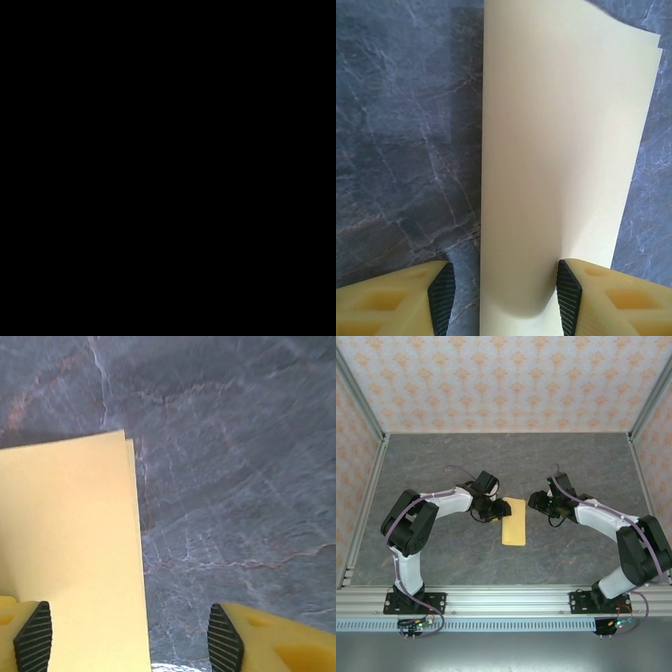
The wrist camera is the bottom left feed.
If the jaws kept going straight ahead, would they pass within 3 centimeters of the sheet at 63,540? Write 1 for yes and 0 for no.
0
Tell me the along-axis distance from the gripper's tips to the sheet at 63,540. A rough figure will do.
Approx. 8 centimeters
